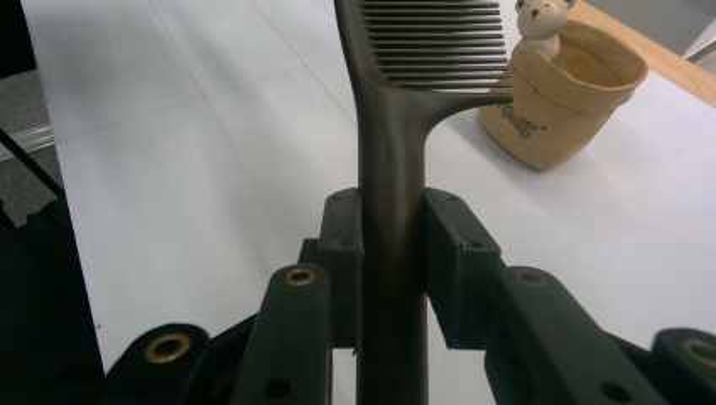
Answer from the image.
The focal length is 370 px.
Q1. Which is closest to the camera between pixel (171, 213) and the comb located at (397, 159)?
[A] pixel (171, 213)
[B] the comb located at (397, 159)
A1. B

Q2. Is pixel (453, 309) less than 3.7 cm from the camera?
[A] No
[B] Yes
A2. A

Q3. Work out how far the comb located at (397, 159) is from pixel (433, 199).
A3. 1.3 cm

